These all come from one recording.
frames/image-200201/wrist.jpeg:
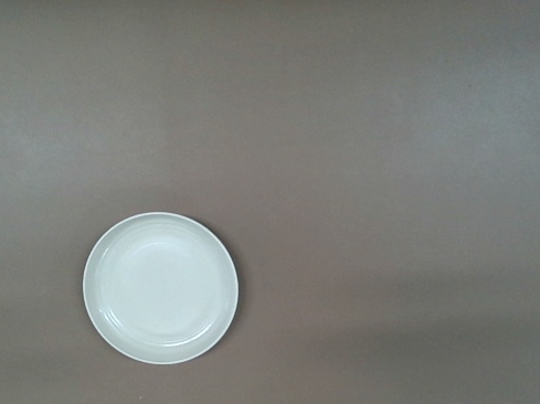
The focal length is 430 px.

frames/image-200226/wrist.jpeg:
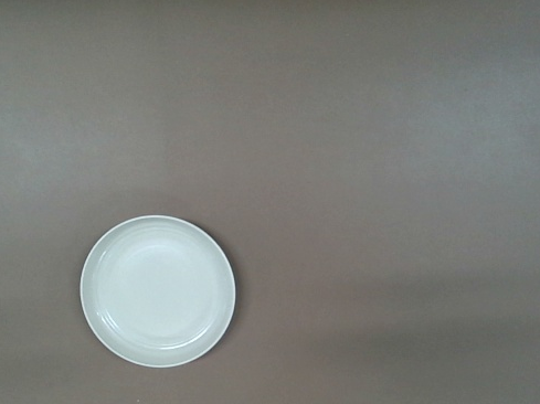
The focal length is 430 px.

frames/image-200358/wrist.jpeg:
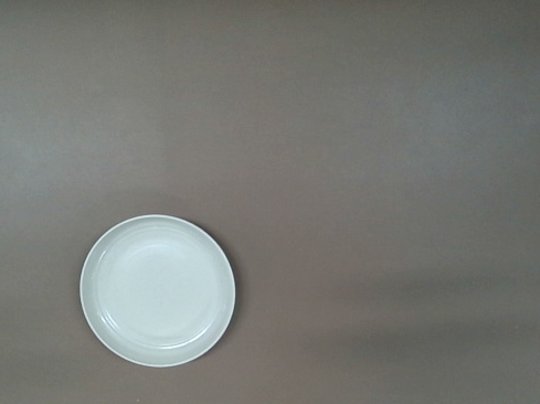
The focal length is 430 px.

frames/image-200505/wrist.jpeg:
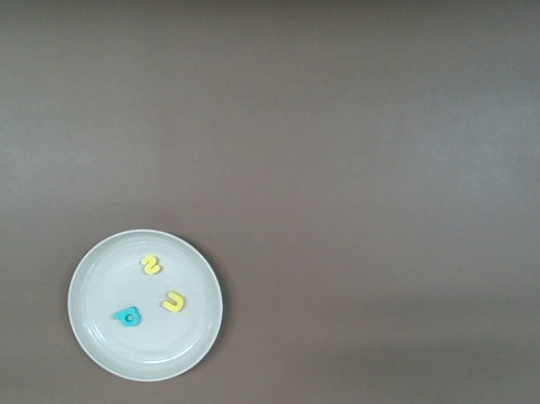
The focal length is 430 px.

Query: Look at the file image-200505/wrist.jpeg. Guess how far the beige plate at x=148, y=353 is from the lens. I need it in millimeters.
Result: about 571 millimeters
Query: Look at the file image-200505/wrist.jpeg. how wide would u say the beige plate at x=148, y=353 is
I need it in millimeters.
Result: about 200 millimeters
